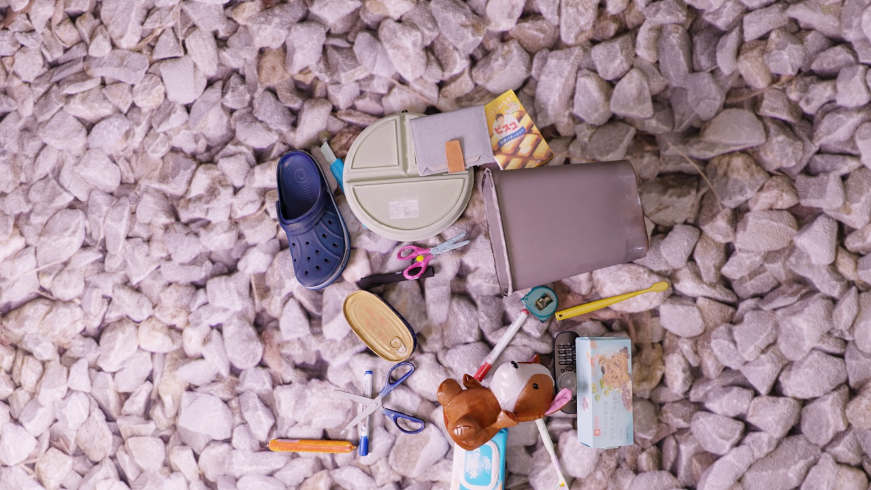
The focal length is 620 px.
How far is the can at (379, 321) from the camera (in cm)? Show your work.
Opposite edges: (348, 295), (409, 356)
True size across the line of sight ≈ 15.0 cm
Size in pixels = √((409 - 348)² + (356 - 295)²) = 86 px
Depth = focal length × true size / size in pixels = 620 × 15.0 / 86 = 108.1 cm
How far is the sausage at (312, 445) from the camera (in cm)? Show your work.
Opposite edges: (267, 444), (355, 447)
True size across the line of sight ≈ 15.5 cm
Size in pixels = √((355 - 267)² + (447 - 444)²) = 88 px
Depth = focal length × true size / size in pixels = 620 × 15.5 / 88 = 109.2 cm
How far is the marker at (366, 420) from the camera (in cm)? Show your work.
Opposite edges: (369, 370), (362, 456)
True size across the line of sight ≈ 15.1 cm
Size in pixels = √((369 - 362)² + (456 - 370)²) = 86 px
Depth = focal length × true size / size in pixels = 620 × 15.1 / 86 = 108.9 cm
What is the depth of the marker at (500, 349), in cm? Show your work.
Opposite edges: (526, 310), (476, 379)
True size across the line of sight ≈ 14.6 cm
Size in pixels = √((526 - 476)² + (379 - 310)²) = 85 px
Depth = focal length × true size / size in pixels = 620 × 14.6 / 85 = 106.5 cm
